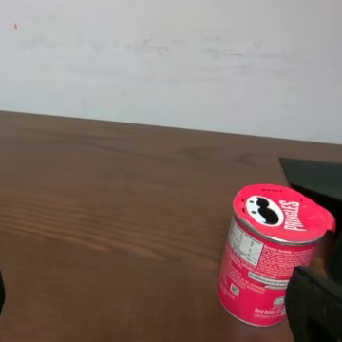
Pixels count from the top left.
The TCP must translate sideways to align with the red can at pixel 269,256, by 4 inches right.
